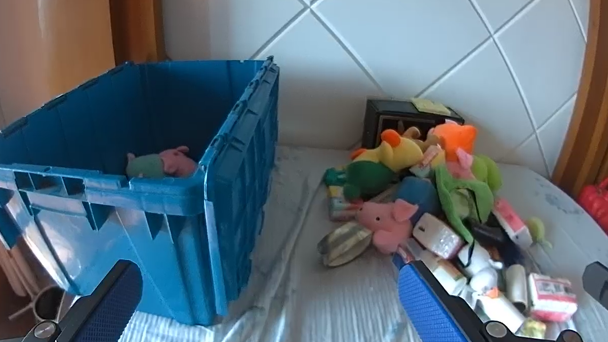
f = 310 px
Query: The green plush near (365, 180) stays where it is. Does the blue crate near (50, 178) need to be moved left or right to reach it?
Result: Right
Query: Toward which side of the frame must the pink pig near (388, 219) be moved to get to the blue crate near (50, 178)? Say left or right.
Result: Left
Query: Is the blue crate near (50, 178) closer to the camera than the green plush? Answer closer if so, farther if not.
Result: Closer
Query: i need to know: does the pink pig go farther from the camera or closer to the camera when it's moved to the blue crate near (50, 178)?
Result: Closer
